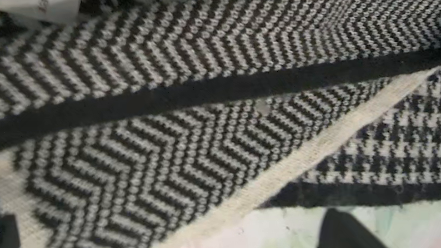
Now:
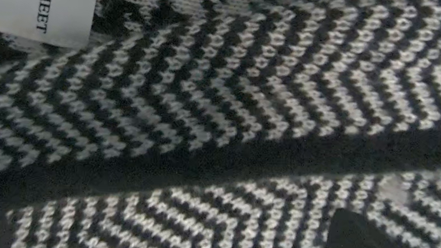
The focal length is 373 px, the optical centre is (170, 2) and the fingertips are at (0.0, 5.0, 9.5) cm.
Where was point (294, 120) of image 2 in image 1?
[209, 67]
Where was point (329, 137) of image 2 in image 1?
[228, 77]
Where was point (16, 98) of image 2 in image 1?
[40, 55]
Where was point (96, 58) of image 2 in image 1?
[93, 27]
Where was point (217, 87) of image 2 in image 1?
[167, 45]
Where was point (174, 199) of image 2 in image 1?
[134, 128]
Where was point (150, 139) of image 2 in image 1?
[126, 82]
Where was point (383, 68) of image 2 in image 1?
[257, 32]
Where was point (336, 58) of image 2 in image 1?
[234, 26]
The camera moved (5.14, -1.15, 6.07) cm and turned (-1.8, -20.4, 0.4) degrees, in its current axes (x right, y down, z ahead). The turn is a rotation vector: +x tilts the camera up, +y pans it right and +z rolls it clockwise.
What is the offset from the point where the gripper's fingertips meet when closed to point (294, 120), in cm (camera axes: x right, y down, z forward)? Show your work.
Same point in image 1: (209, 67)
Lens distortion: small
With the camera's turn undone = (209, 67) rotated by (1.8, 20.4, -0.4) degrees = (355, 61)
Shift in x = 355 − 294 = 61 px
Pixels from centre = 355 − 170 = 185 px
Depth = (focal length × move right − pixels from centre × move ahead) ÷ shift = (373 × 5.14 − 185 × 6.07) ÷ 61 = (1917.22 − 1122.95) ÷ 61 = 794.27 ÷ 61 = 13.0 cm
Right of the camera ≈ 4.4 cm
Down from the camera ≈ 3.9 cm
From the fingertips = (right, down, depth) − fingertips = (4.4, 3.9, 13.0) − (0.0, 5.0, 9.5) = (4.4, -1.1, 3.5) cm
Is that point where the fingertips would close? no
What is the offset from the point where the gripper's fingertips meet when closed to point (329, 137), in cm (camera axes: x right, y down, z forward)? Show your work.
Same point in image 1: (228, 77)
Lens distortion: small
With the camera's turn undone = (228, 77) rotated by (1.8, 20.4, -0.4) degrees = (378, 73)
Shift in y = 73 − 137 = -64 px
Pixels from centre = 73 − 2 = 71 px
Depth = (focal length × move down − pixels from centre × move ahead) ÷ shift = (373 × (-1.15) − 71 × 6.07) ÷ (-64) = (-428.95 − 430.97) ÷ (-64) = -859.92 ÷ (-64) = 13.4 cm
Right of the camera ≈ 5.7 cm
Down from the camera ≈ 4.5 cm
From the fingertips = (right, down, depth) − fingertips = (5.7, 4.5, 13.4) − (0.0, 5.0, 9.5) = (5.7, -0.5, 3.9) cm
Is that point where the fingertips would close? no
